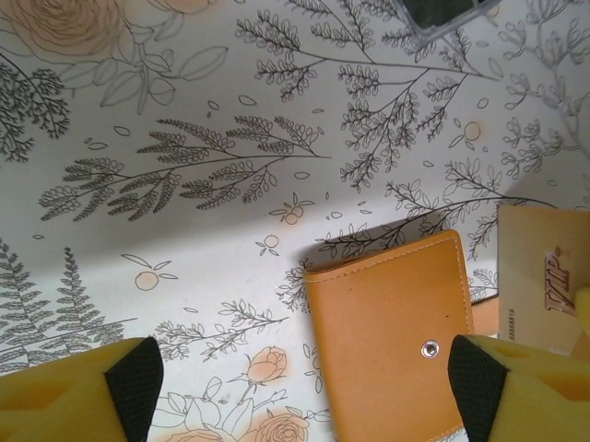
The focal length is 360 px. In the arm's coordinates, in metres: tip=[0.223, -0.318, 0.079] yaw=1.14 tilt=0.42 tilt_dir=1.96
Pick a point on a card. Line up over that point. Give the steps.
Card: pixel (544, 276)
Going straight down, the gripper lands at: (259, 281)
Error right in the picture ≈ 0.129 m
Error up in the picture ≈ -0.003 m
Picture right, in the arm's axes = (cos(yaw), sin(yaw)) = (cos(1.14), sin(1.14)) = (0.418, 0.909)
Picture up, in the arm's axes = (-sin(yaw), cos(yaw)) = (-0.909, 0.418)
Move = error right * picture right + error up * picture up = 0.129 * (0.418, 0.909) + (-0.003) * (-0.909, 0.418) = (0.057, 0.116) m
Goal = tip + move = (0.223, -0.318) + (0.057, 0.116) = (0.280, -0.202) m
Length of the move = sqrt(0.057^2 + 0.116^2) = 0.129 m
Lined up already (within 0.02 m)? 0.129 >= 0.02, so no
